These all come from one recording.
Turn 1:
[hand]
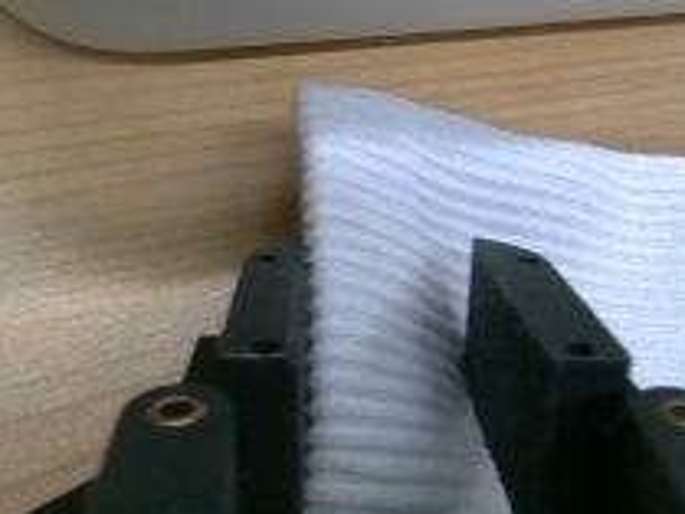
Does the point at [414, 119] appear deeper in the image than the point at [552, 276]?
yes
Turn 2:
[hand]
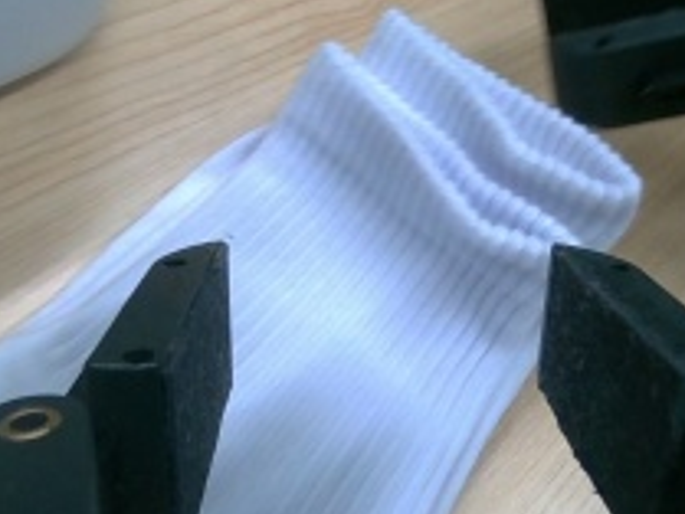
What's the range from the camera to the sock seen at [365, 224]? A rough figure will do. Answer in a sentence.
It's about 23 cm away.
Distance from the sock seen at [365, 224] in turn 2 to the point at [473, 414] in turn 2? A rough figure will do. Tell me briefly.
Roughly 7 cm in a straight line.
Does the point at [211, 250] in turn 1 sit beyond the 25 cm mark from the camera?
no
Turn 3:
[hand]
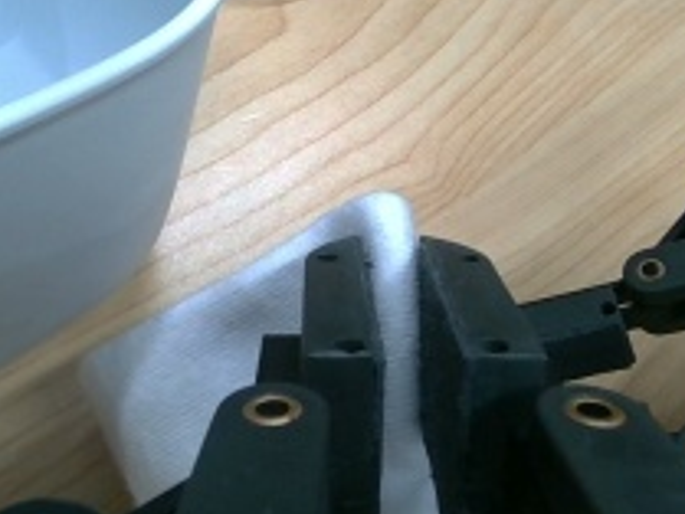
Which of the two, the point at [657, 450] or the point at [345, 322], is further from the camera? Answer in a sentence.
The point at [345, 322] is more distant.
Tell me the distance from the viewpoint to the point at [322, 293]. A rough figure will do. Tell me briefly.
Approximately 10 cm.
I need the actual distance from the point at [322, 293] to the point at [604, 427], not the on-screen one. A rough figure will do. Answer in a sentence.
I get 4 cm.
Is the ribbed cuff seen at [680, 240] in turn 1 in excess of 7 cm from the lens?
yes
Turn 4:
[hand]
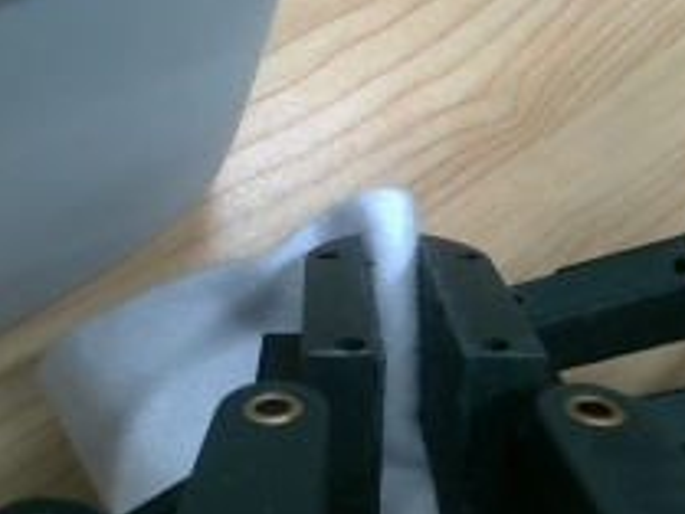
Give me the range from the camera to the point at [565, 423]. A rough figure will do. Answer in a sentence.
It's about 7 cm away.
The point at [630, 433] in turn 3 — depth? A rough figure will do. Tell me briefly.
Maybe 7 cm.
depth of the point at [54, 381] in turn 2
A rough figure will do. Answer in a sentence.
That's 17 cm.
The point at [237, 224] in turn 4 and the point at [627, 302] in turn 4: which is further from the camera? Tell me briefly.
The point at [237, 224] in turn 4.
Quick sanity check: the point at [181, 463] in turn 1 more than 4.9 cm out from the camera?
yes
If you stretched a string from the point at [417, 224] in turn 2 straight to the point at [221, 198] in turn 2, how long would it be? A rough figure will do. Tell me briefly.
Roughly 6 cm.
